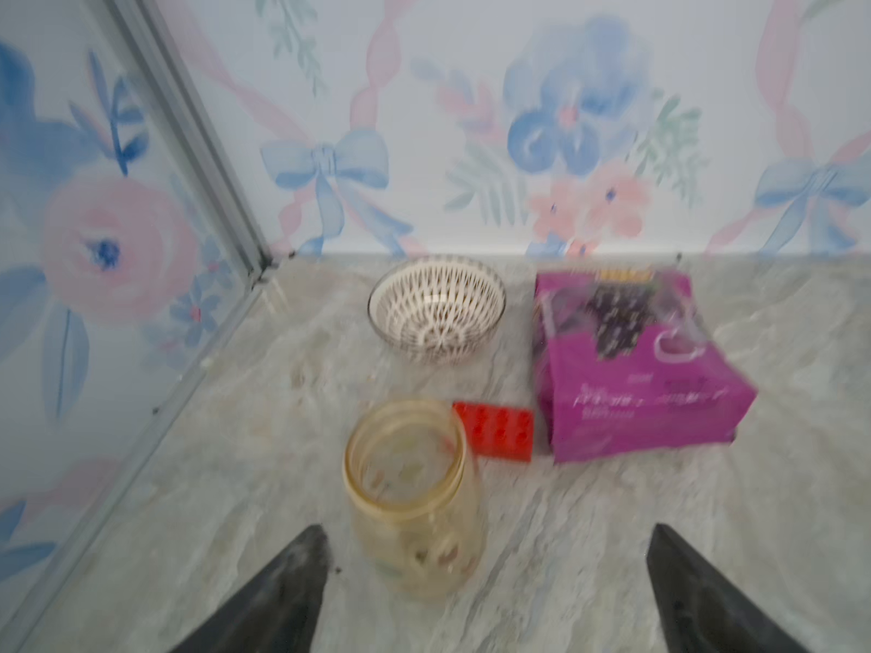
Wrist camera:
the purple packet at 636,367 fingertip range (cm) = 17.2
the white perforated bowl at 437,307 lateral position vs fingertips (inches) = left by 1.9
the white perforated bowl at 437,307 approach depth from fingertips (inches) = 9.9
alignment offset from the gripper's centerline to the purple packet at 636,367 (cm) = right by 9.5, then down by 3.8
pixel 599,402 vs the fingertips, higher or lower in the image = higher
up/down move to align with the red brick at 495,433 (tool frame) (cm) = down by 8.8
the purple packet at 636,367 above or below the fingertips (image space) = above
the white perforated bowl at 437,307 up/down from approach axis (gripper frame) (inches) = down by 1.8
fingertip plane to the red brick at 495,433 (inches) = 5.4
